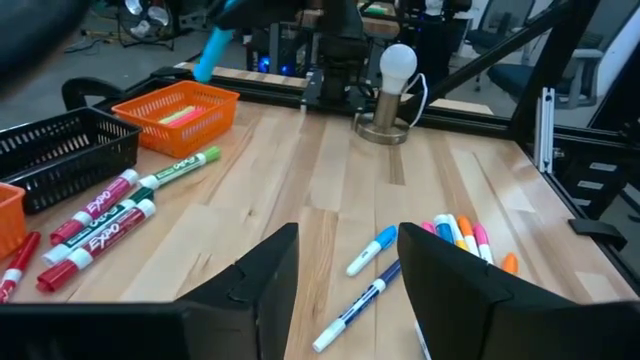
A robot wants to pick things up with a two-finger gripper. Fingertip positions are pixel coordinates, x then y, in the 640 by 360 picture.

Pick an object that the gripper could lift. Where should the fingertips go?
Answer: [[360, 244], [387, 260]]

